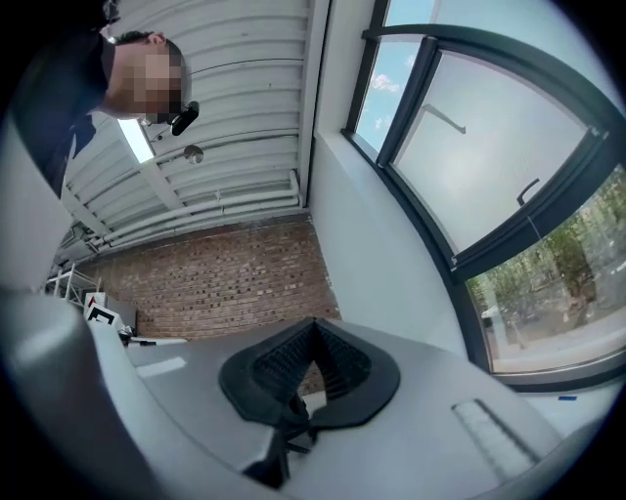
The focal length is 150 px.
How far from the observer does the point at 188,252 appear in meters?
1.599

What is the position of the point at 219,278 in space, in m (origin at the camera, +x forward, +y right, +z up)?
(1.499, -1.093, -0.400)

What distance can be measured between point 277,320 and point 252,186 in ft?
5.733

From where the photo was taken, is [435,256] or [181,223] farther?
[181,223]

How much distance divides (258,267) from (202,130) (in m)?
1.634

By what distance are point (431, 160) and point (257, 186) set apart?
1980mm

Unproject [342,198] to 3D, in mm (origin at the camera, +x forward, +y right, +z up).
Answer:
(1031, 203, 329)

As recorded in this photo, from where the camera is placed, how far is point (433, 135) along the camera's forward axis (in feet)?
1.731

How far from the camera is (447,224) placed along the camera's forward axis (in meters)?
0.599

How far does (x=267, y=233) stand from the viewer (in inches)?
74.14

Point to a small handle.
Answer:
(520, 198)

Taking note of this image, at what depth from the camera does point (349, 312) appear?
1248mm

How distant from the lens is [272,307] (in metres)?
1.433

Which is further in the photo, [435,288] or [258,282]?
[258,282]

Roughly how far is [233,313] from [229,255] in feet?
2.311

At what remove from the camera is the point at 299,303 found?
1.490 m

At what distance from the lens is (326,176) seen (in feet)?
4.194
